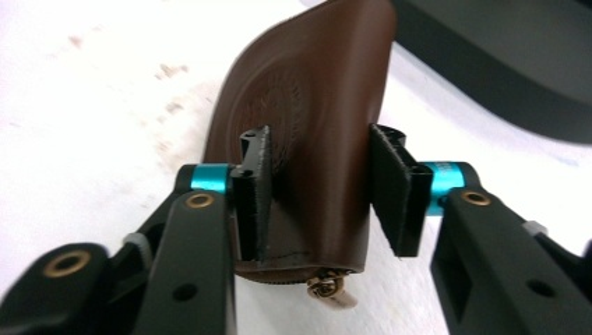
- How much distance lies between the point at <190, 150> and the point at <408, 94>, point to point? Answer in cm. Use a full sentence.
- The distance from the point at <190, 150> to the point at <408, 94> is 13.0 centimetres.
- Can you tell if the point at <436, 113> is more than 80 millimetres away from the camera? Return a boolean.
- true
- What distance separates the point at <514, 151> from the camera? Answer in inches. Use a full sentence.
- The distance from the camera to the point at <514, 151> is 6.4 inches.
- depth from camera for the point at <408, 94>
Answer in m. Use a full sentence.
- The z-distance from the camera to the point at <408, 94> is 0.180 metres.
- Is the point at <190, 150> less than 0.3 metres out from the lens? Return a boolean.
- true
